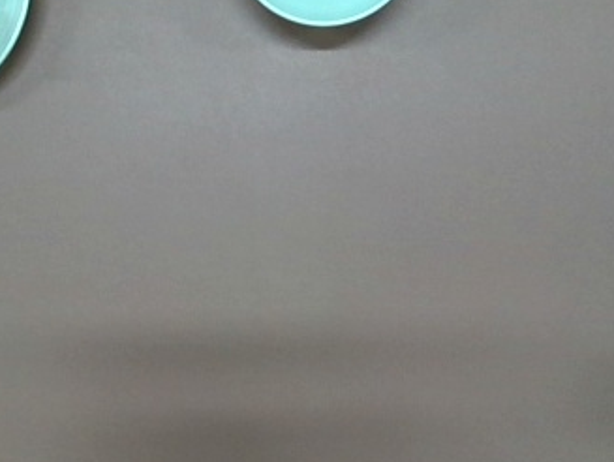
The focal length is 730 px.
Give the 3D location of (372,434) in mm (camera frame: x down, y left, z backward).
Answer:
(169, -54, -596)

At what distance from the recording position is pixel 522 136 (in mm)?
578

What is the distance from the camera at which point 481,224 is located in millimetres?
584

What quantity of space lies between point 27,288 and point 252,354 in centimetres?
19.0

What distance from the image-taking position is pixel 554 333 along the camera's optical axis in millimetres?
594

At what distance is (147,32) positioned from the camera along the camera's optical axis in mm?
560

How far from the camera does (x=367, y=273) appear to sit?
0.584 m

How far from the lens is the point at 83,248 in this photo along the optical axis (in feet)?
1.879

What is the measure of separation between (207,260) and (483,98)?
9.75 inches

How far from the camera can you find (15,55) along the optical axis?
557mm

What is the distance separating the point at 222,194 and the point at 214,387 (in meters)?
0.158

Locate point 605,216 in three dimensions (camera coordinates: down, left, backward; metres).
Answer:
(-0.010, -0.234, -0.587)

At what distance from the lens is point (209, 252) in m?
0.577

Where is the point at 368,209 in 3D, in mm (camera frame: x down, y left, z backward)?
(-16, -48, -579)

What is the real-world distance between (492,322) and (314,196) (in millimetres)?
176

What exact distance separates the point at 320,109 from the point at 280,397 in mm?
232

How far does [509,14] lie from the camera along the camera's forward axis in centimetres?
57.0

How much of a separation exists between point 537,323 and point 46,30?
1.475 feet
